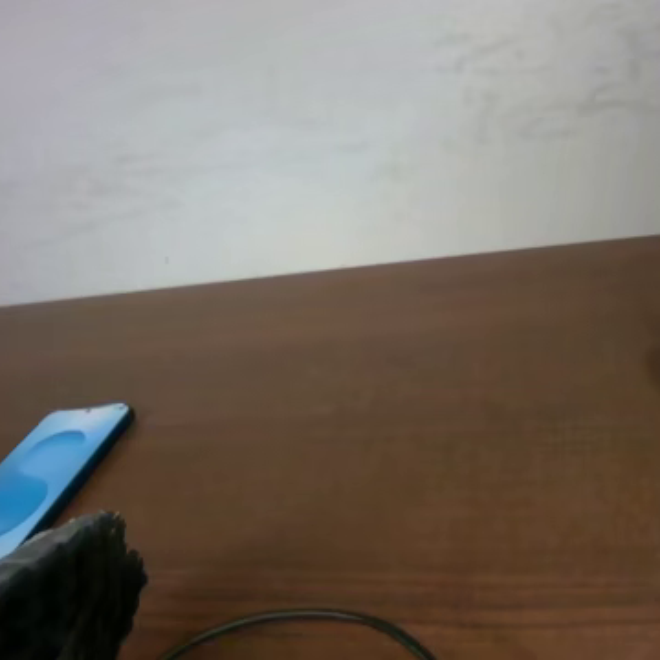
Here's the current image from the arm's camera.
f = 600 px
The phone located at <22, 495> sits 0.384 metres from the gripper's fingertips.
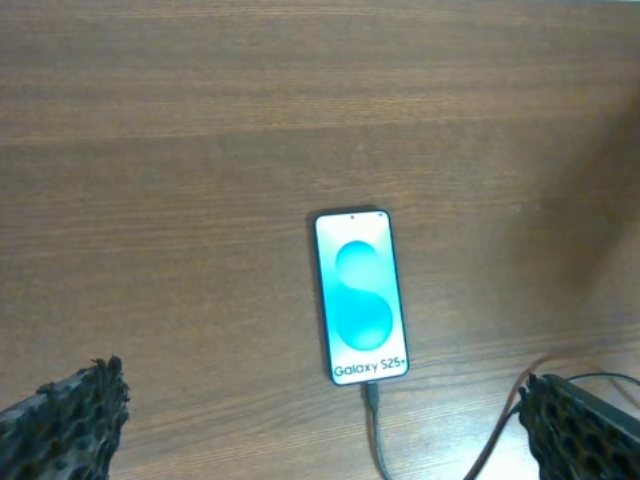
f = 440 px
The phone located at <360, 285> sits 0.315 metres from the gripper's fingertips.
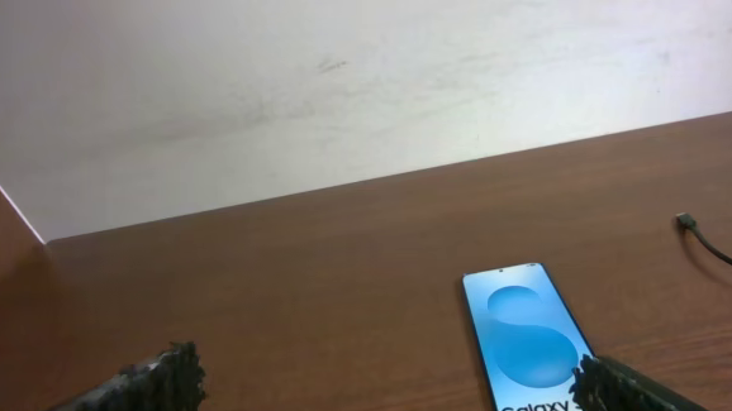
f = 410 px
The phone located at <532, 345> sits 0.232 metres from the gripper's fingertips.
